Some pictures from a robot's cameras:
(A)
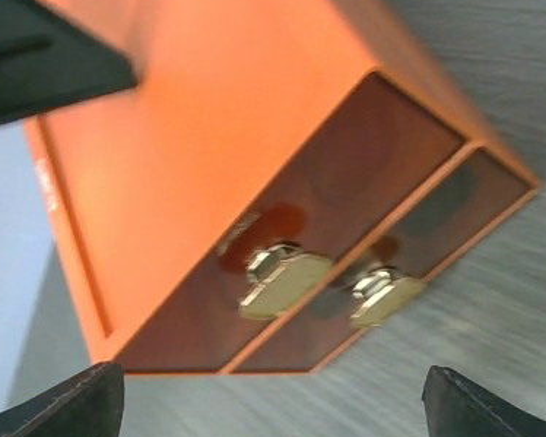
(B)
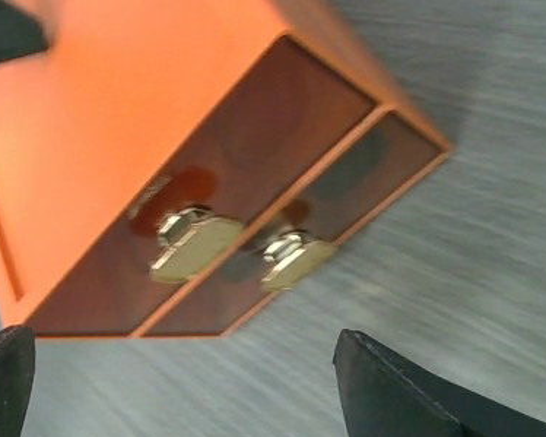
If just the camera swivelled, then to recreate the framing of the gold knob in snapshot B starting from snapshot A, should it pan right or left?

Right

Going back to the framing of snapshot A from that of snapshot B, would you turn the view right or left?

Left

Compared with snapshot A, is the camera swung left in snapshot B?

No

